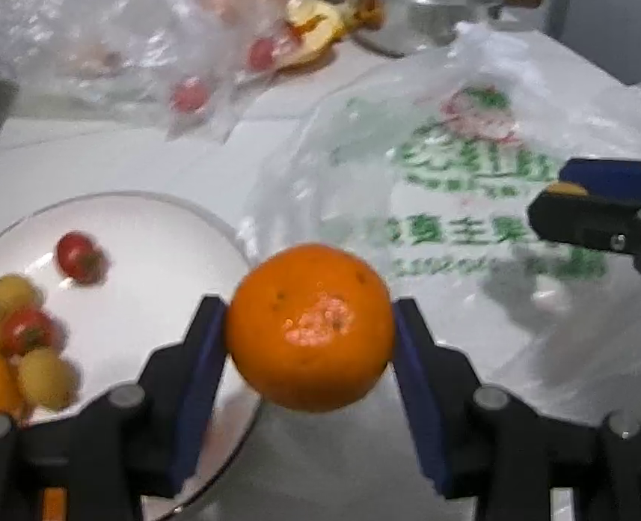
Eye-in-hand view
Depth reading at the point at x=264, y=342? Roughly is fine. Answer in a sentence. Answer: The camera is separated from the point at x=264, y=342 by 11 centimeters.
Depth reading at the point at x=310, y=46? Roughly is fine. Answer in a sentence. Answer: The camera is separated from the point at x=310, y=46 by 36 centimeters.
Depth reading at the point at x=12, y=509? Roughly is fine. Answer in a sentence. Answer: The camera is separated from the point at x=12, y=509 by 5 centimeters.
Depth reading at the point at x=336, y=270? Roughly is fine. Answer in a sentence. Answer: The camera is separated from the point at x=336, y=270 by 11 centimeters.
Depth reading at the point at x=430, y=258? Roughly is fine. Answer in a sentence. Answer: The camera is separated from the point at x=430, y=258 by 24 centimeters.
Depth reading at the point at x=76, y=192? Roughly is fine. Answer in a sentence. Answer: The camera is separated from the point at x=76, y=192 by 28 centimeters.
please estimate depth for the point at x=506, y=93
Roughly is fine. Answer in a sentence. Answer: Along the camera's viewing axis, the point at x=506, y=93 is 28 centimeters out.
